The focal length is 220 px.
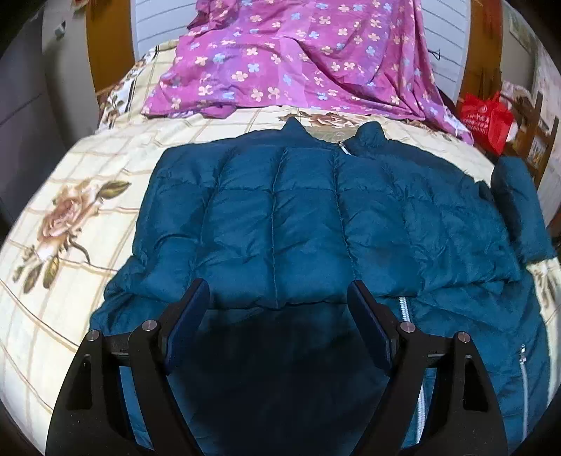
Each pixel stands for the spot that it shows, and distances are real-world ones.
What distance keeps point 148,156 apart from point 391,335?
44.3 cm

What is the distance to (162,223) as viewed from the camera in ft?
0.564

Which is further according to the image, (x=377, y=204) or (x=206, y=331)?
(x=377, y=204)

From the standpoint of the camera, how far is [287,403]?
0.339 feet

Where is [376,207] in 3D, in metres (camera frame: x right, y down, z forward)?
(0.093, -0.021, 0.188)

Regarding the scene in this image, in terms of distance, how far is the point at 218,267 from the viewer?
157 mm

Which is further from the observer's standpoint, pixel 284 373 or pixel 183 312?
pixel 284 373

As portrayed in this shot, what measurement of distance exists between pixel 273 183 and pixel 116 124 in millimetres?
713

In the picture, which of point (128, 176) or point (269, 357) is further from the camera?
point (128, 176)

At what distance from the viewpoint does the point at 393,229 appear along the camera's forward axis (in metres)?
0.174

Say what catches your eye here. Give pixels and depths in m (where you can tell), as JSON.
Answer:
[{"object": "teal quilted puffer jacket", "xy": [301, 218], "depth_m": 0.181}, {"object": "cream bedsheet", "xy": [70, 196]}, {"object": "purple flowered cloth", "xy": [298, 60], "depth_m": 0.596}, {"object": "red bag", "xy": [486, 116]}]

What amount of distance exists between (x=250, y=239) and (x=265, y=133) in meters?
0.206

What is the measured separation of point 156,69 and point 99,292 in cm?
82.0

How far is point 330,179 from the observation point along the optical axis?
21.4 cm

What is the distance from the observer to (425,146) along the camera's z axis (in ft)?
1.393

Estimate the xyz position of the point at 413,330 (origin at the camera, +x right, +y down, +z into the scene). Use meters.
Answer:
(0.055, 0.041, 0.069)

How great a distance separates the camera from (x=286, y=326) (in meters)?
0.141

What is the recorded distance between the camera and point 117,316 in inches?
5.14
